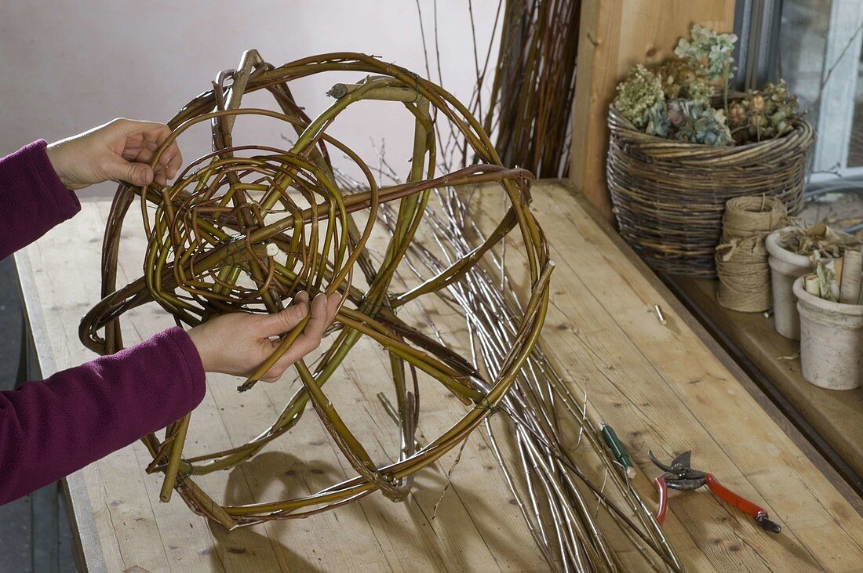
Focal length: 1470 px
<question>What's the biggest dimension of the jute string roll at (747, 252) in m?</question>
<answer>0.19</answer>
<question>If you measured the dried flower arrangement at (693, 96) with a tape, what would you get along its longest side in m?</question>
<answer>0.33</answer>
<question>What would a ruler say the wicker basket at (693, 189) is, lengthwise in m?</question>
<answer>0.34</answer>
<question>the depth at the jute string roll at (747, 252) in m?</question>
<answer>2.46</answer>
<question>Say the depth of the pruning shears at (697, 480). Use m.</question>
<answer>1.95</answer>
